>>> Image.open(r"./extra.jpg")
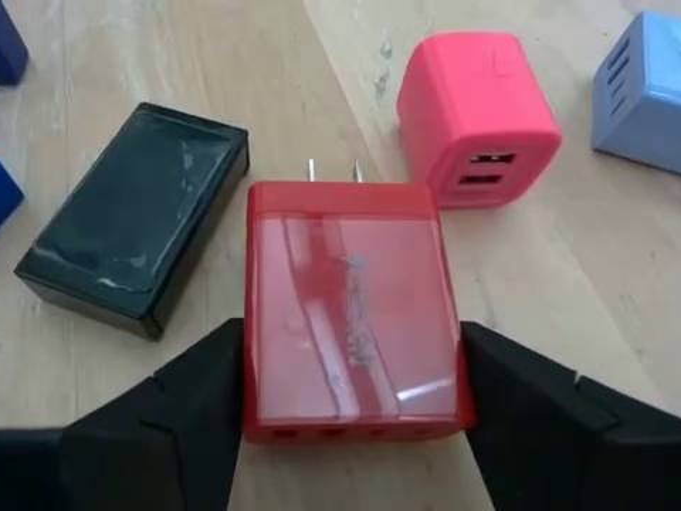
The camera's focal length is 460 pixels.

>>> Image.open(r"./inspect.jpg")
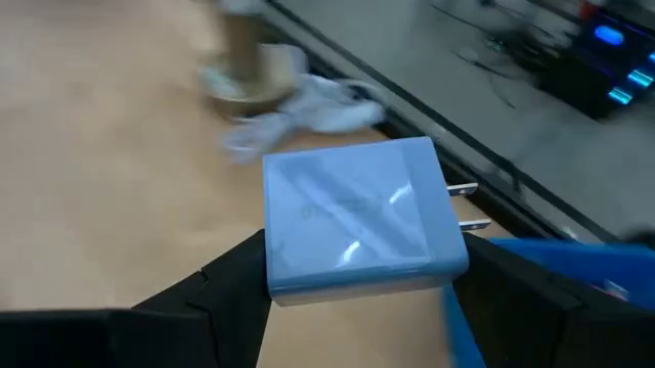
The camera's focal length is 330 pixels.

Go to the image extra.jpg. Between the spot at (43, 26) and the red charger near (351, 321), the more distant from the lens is the spot at (43, 26).
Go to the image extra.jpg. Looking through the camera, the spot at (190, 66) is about 160 mm away.
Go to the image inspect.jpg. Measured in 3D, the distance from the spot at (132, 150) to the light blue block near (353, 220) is 254 mm.
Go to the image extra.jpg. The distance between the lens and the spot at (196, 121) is 126 mm.
